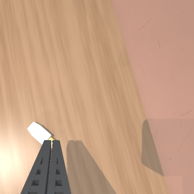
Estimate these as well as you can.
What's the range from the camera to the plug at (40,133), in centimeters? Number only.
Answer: 15.9
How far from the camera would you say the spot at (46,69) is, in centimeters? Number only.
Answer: 18.1
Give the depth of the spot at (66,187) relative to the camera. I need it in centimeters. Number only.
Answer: 9.5
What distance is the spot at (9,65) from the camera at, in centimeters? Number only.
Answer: 17.7
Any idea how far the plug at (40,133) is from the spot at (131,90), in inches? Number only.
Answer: 3.4
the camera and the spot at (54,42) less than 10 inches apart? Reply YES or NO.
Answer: YES.
